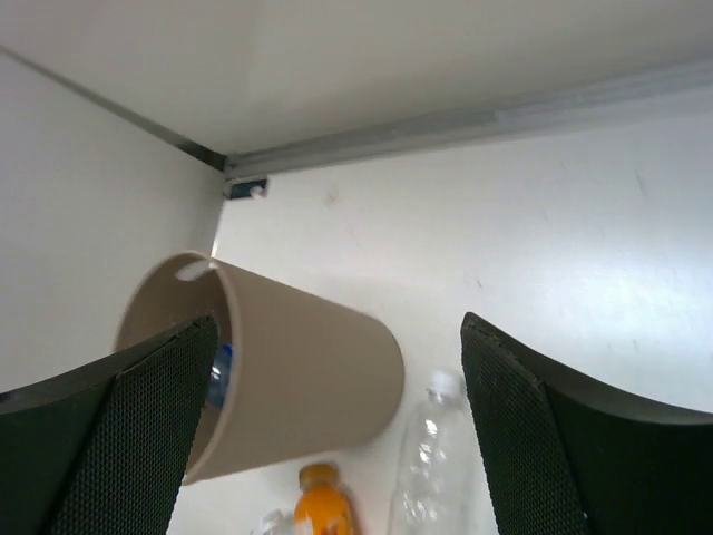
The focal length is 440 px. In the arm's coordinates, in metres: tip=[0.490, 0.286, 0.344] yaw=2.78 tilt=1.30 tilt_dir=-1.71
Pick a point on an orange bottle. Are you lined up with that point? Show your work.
Orange bottle: pixel (323, 512)
Where the gripper would land, going straight down: (571, 388)
Error right in the picture ≈ -0.252 m
Error up in the picture ≈ -0.120 m
Picture right, in the arm's axes = (cos(yaw), sin(yaw)) = (cos(2.78), sin(2.78)) = (-0.935, 0.354)
Picture up, in the arm's axes = (-sin(yaw), cos(yaw)) = (-0.354, -0.935)
Move = error right * picture right + error up * picture up = -0.252 * (-0.935, 0.354) + (-0.120) * (-0.354, -0.935) = (0.278, 0.023) m
Target = tip + move = (0.490, 0.286) + (0.278, 0.023) = (0.768, 0.309) m
Distance to move = sqrt(0.278^2 + 0.023^2) = 0.279 m
Lined up (within 0.02 m)? 0.279 >= 0.02, so no
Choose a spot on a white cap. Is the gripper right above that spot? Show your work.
White cap: pixel (447, 383)
Where the gripper would land, going straight down: (571, 388)
Error right in the picture ≈ -0.121 m
Error up in the picture ≈ 0.011 m
Picture right, in the arm's axes = (cos(yaw), sin(yaw)) = (cos(2.78), sin(2.78)) = (-0.935, 0.354)
Picture up, in the arm's axes = (-sin(yaw), cos(yaw)) = (-0.354, -0.935)
Move = error right * picture right + error up * picture up = -0.121 * (-0.935, 0.354) + 0.011 * (-0.354, -0.935) = (0.109, -0.053) m
Target = tip + move = (0.490, 0.286) + (0.109, -0.053) = (0.599, 0.233) m
Distance to move = sqrt(0.109^2 + (-0.053)^2) = 0.121 m
Lined up (within 0.02 m)? 0.121 >= 0.02, so no
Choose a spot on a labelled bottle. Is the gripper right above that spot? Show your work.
Labelled bottle: pixel (431, 501)
Where the gripper would land, going straight down: (571, 388)
Error right in the picture ≈ -0.149 m
Error up in the picture ≈ -0.104 m
Picture right, in the arm's axes = (cos(yaw), sin(yaw)) = (cos(2.78), sin(2.78)) = (-0.935, 0.354)
Picture up, in the arm's axes = (-sin(yaw), cos(yaw)) = (-0.354, -0.935)
Move = error right * picture right + error up * picture up = -0.149 * (-0.935, 0.354) + (-0.104) * (-0.354, -0.935) = (0.176, 0.044) m
Target = tip + move = (0.490, 0.286) + (0.176, 0.044) = (0.666, 0.330) m
Distance to move = sqrt(0.176^2 + 0.044^2) = 0.181 m
Lined up (within 0.02 m)? 0.181 >= 0.02, so no
